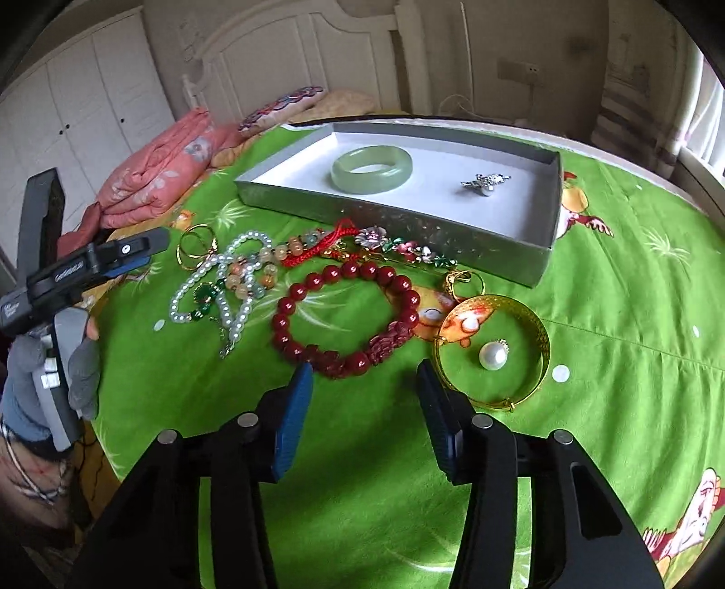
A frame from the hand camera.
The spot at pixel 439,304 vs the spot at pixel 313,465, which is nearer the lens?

The spot at pixel 313,465

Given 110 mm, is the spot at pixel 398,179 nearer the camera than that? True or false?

False

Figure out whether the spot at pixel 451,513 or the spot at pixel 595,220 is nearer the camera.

The spot at pixel 451,513

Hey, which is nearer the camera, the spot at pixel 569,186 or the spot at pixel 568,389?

The spot at pixel 568,389

